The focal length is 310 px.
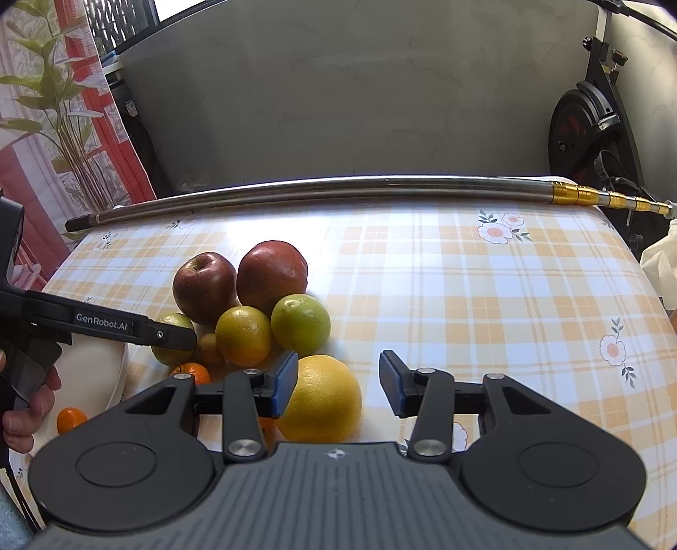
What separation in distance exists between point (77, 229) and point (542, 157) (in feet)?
5.509

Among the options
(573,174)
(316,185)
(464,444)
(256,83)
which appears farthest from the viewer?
(256,83)

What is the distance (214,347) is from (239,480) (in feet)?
0.694

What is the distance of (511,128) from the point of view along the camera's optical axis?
107.6cm

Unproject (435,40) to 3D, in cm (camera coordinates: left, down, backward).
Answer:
(-38.1, -92.2, -91.2)

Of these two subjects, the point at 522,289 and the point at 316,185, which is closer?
the point at 522,289

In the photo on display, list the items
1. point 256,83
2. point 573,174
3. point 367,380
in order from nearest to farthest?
point 367,380
point 573,174
point 256,83

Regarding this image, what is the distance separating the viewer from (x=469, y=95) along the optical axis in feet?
3.413

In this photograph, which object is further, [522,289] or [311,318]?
[522,289]

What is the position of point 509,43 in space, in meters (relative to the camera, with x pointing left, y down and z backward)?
(-0.674, -0.920, -0.825)

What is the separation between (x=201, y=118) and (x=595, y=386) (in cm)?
169.0

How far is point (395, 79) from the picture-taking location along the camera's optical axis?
3.512 feet

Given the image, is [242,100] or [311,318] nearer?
[311,318]

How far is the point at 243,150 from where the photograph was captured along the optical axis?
4.665ft

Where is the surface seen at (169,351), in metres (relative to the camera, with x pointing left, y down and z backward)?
(0.138, 0.059, -0.230)

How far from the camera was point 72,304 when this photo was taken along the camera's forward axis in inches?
5.22

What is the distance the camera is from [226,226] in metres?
0.409

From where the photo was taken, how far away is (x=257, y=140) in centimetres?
137.3

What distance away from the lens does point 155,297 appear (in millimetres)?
330

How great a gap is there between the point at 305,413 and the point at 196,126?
1.616 m

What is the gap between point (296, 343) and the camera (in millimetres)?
227

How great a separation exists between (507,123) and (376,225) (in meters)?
1.153

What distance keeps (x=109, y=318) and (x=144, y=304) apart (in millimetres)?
194
